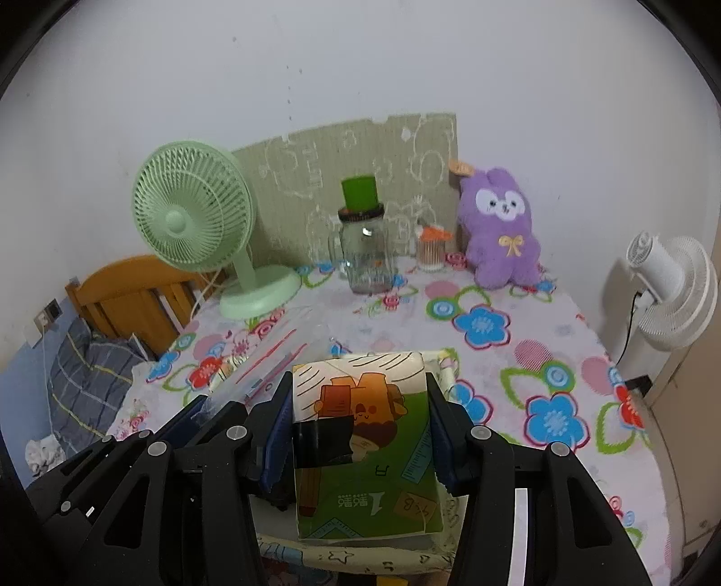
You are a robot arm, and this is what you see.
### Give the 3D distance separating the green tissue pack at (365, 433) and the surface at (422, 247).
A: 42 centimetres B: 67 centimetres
A

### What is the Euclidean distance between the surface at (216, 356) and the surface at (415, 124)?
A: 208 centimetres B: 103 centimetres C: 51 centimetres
C

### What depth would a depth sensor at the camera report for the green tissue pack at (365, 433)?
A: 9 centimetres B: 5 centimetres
A

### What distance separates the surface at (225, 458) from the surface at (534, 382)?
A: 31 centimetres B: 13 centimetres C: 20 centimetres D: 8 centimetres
A

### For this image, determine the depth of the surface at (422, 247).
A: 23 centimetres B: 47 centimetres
B

